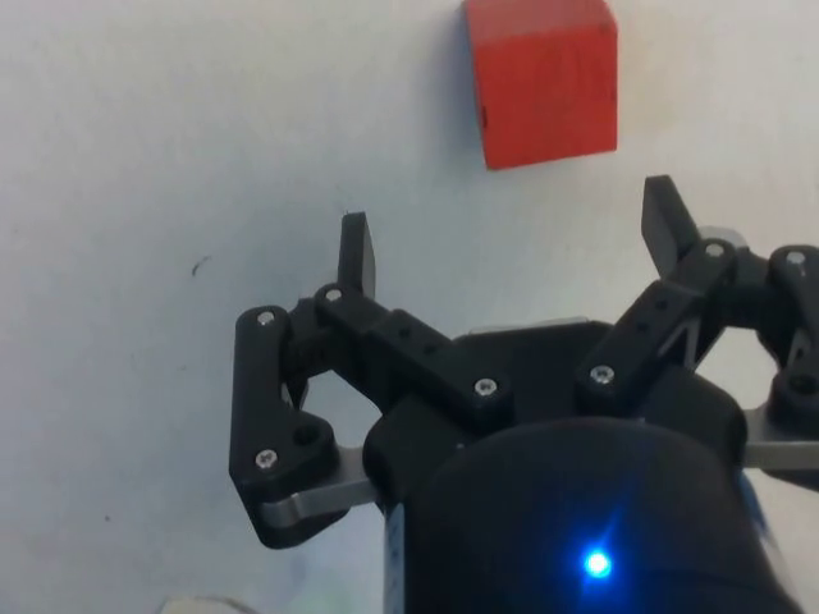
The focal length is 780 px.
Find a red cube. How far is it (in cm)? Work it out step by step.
Position in the image: (544, 79)
Edge pixels: (477, 85), (618, 68)
Apparent size = sqrt((618 - 477)^2 + (85 - 68)^2) = 142 px
Physical size ≈ 4.8 cm
Depth = focal length * physical size / apparent size = 780 * 4.8 / 142 = 26.4 cm
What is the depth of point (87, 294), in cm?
39.4
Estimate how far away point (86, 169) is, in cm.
35.1
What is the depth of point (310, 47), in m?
0.32
